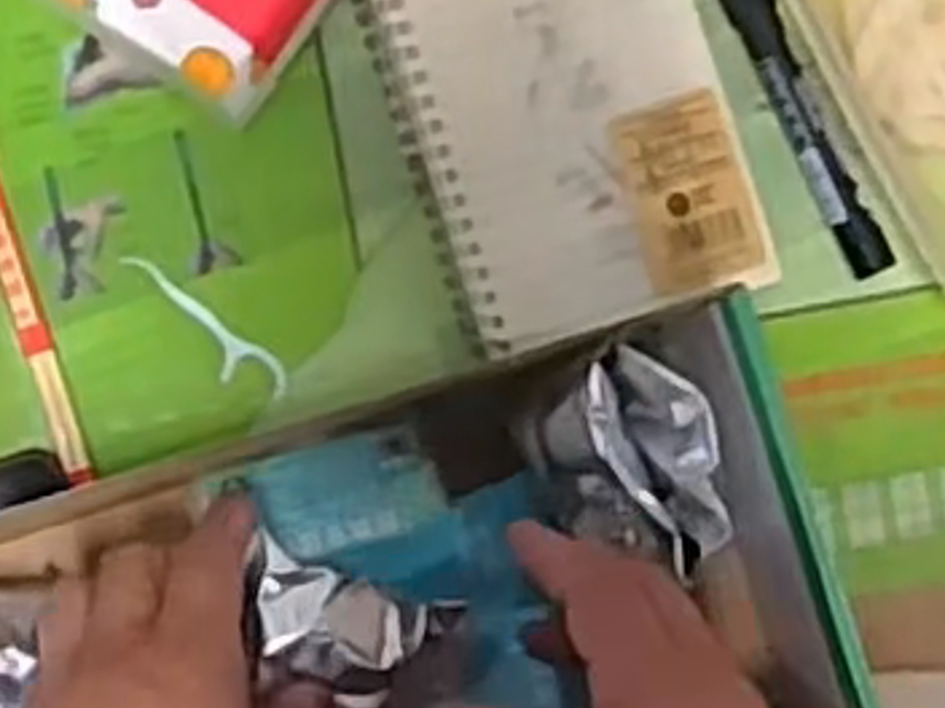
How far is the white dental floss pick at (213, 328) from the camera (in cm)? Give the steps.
Endpoints: (122, 265), (287, 389)
Real span ~ 7.0 cm
Apparent span = sqrt((287 - 122)**2 + (389 - 265)**2) = 206 px
Focal length ~ 1730 px
Depth = focal length * real span / apparent span = 1730 * 7.0 / 206 = 58.8 cm
